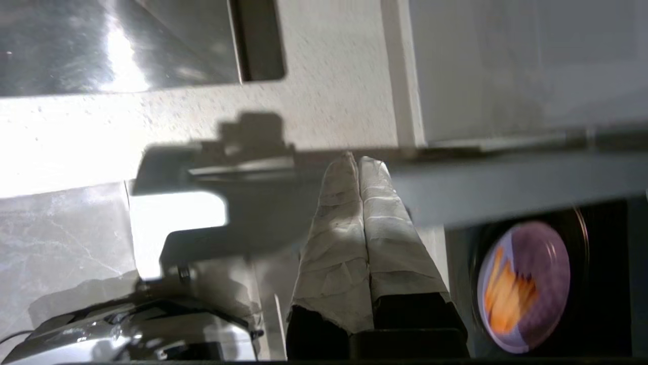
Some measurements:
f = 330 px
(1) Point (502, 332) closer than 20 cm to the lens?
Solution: No
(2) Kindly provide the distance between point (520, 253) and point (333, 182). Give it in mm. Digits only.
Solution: 503
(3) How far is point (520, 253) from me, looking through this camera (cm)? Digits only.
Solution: 50.6
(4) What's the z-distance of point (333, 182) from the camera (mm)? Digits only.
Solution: 114
